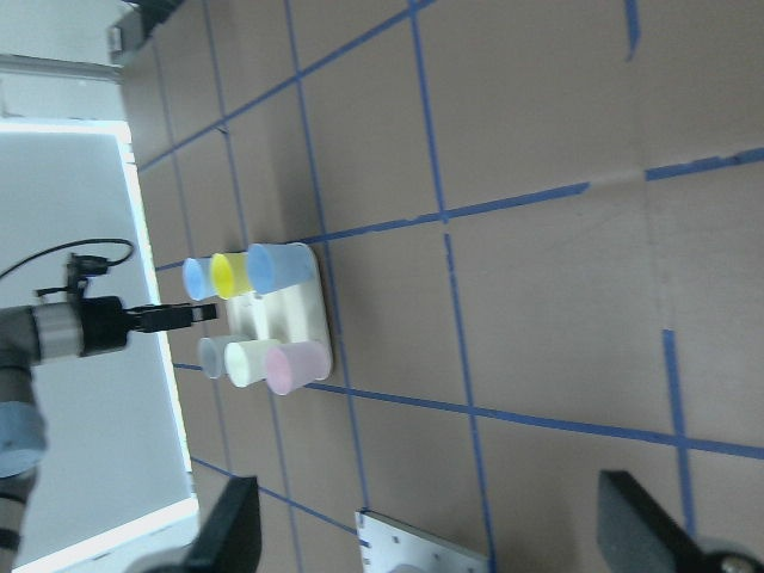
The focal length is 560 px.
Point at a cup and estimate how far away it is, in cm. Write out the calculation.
Position in the image: (277, 267)
Opposite edges: (247, 269), (313, 269)
Size in pixels = 313 - 247 = 66 px
Physical size ≈ 9.9 cm
Distance = focal length × physical size / size in pixels = 560 × 9.9 / 66 = 84.0 cm
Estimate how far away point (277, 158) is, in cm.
89.9
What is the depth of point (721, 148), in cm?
44.0
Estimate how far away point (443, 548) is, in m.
0.751
